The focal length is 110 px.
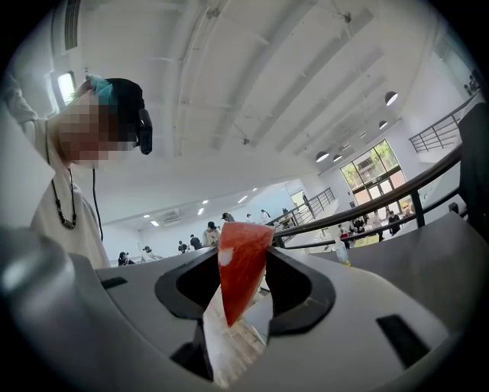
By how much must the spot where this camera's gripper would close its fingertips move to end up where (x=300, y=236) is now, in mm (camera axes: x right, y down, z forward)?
(2037, 1604, 3740)

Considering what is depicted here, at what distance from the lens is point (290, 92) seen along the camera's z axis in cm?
248.4

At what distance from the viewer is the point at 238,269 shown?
8.8 cm

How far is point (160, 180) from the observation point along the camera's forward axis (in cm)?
231.4

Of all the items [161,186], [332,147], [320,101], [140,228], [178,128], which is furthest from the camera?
[332,147]

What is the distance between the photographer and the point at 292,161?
540.8 cm

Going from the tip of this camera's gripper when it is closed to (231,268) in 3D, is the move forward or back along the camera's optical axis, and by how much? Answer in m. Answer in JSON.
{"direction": "back", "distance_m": 0.019}

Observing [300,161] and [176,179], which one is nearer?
[176,179]

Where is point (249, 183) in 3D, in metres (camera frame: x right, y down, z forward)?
(0.150, -0.270, 3.620)

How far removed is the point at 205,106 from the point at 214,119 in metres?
0.461

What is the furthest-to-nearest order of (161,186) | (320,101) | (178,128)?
(320,101), (161,186), (178,128)

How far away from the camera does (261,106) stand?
2.690 metres

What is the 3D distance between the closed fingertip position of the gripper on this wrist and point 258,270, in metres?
0.031

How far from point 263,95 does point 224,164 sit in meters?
2.178

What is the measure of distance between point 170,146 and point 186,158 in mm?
548

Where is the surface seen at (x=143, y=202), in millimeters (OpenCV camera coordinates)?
(-2144, 225, 1969)

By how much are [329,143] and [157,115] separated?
7.331 meters

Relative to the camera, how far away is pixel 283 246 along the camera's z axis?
54.76 inches

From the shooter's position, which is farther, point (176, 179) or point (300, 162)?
point (300, 162)

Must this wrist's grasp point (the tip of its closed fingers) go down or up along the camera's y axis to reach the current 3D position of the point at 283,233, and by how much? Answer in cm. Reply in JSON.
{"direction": "down", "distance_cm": 45.6}

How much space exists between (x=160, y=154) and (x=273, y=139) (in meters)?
3.854

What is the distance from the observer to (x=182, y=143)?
241.7 centimetres

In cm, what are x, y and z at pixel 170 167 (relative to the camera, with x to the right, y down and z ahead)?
(-184.8, -60.8, 253.1)

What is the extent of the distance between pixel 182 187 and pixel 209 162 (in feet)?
3.475

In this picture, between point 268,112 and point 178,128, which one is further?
point 268,112

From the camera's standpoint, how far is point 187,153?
9.445 feet

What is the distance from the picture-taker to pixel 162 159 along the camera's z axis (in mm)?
2494
